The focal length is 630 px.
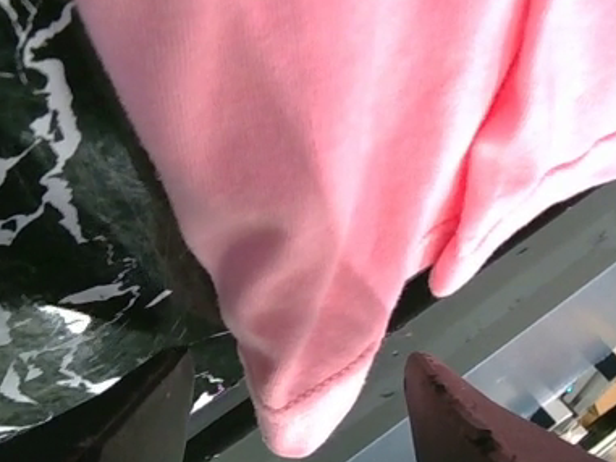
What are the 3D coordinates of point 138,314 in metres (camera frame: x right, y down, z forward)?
(-0.038, 0.018, 0.138)

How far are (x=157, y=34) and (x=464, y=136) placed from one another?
0.260 feet

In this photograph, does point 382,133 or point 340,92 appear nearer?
point 340,92

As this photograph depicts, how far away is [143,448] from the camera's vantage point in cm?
10.1

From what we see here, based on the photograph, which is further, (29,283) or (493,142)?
(493,142)

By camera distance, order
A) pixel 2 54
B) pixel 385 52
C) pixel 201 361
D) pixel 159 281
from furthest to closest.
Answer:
pixel 201 361 > pixel 159 281 > pixel 385 52 > pixel 2 54

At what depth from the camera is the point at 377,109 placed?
118 mm

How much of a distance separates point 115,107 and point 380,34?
4.3 centimetres

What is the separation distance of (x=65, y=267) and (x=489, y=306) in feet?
0.69

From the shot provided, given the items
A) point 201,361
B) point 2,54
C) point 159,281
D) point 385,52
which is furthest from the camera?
point 201,361

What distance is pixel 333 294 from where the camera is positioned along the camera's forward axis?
0.438ft

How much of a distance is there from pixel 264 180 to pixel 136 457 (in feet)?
0.16

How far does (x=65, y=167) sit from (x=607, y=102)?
138mm

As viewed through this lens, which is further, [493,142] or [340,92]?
[493,142]

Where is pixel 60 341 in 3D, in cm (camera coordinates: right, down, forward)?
(-5.1, 2.3, 12.9)

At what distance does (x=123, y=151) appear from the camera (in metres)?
0.10

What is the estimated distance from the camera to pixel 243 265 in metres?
0.11

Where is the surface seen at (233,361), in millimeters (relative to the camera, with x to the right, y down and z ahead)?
(-22, 38, 181)

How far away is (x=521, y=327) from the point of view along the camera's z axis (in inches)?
13.47

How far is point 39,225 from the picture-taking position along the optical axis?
0.344ft

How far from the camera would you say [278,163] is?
0.10m

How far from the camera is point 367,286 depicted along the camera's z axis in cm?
14.0

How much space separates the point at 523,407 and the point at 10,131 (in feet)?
2.03
